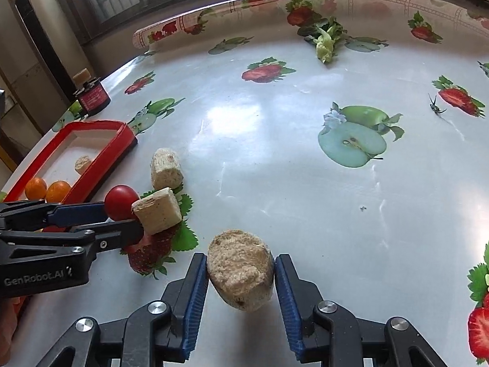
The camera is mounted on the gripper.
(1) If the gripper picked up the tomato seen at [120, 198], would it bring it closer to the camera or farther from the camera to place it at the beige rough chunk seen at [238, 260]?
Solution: closer
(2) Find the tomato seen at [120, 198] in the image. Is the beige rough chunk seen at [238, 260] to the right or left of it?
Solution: right
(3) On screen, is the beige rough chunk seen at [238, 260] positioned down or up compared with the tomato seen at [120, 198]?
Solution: down
